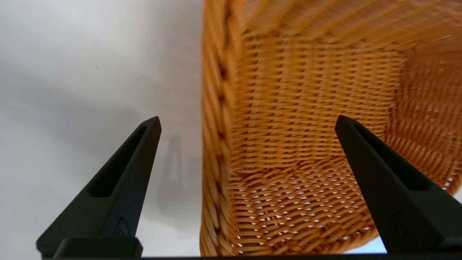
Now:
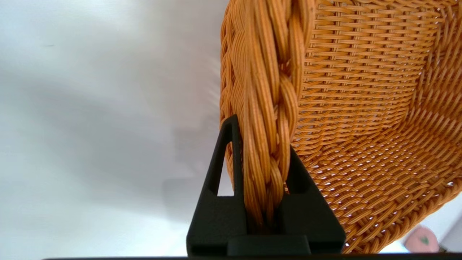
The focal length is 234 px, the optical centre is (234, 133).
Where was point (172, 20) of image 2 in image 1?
[200, 52]
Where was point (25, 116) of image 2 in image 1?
[77, 124]
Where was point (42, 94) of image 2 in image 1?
[93, 107]
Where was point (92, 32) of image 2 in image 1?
[137, 60]
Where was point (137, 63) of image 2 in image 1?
[168, 85]
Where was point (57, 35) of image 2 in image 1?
[111, 61]
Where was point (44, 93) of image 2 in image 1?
[94, 106]
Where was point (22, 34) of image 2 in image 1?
[86, 60]
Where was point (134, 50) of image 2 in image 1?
[168, 74]
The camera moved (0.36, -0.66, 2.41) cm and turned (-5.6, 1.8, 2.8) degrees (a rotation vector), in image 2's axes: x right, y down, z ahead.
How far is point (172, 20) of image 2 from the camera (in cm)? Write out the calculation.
In image 1: (200, 52)
Lens distortion: small
Corrected for the turn = (200, 52) rotated by (5.6, -1.8, -2.8) degrees = (186, 27)
Disparity in x = 186 - 172 = 14 px
Pixels from centre = 186 - 234 = -48 px
Depth = (focal length * move right - pixels from centre * move ahead) / disparity = (234 * 0.36 - (-48) * 2.41) / 14 = (84.24 - (-115.68)) / 14 = 199.92 / 14 = 14.3 cm
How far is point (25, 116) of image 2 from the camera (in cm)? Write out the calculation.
In image 1: (77, 124)
Lens distortion: small
Corrected for the turn = (77, 124) rotated by (5.6, -1.8, -2.8) degrees = (64, 109)
Disparity in x = 64 - 25 = 39 px
Pixels from centre = 64 - 234 = -170 px
Depth = (focal length * move right - pixels from centre * move ahead) / disparity = (234 * 0.36 - (-170) * 2.41) / 39 = (84.24 - (-409.7)) / 39 = 493.94 / 39 = 12.7 cm
